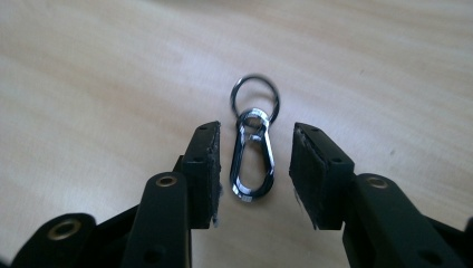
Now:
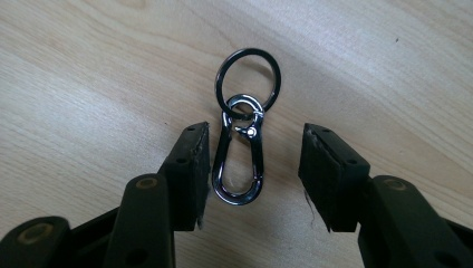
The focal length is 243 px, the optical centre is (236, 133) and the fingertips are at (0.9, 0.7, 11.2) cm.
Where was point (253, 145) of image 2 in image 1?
[262, 149]
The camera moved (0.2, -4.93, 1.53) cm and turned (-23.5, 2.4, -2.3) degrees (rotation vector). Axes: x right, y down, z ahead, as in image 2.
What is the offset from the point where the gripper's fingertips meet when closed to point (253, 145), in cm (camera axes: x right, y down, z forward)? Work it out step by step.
In image 1: (262, 149)
Lens distortion: small
Corrected for the turn = (262, 149) rotated by (23.5, -2.4, 2.3) degrees = (254, 47)
Disparity in y = 47 - 145 = -98 px
Pixels from centre = 47 - 133 = -86 px
Depth = (focal length * move down - pixels from centre * move ahead) / disparity = (243 * (-4.93) - (-86) * 1.53) / (-98) = (-1197.99 - (-131.58)) / (-98) = -1066.41 / (-98) = 10.9 cm
Right of the camera = (x - centre x) * depth / focal length = (253 - 236) * 10.9 / 243 = 0.8 cm
Down from the camera = (y - centre y) * depth / focal length = (145 - 133) * 10.9 / 243 = 0.5 cm
Offset = (right, down, depth) - fingertips = (0.8, 0.5, 10.9) - (0.9, 0.7, 11.2) = (-0.1, -0.2, -0.3) cm
Is that point where the fingertips would close? yes
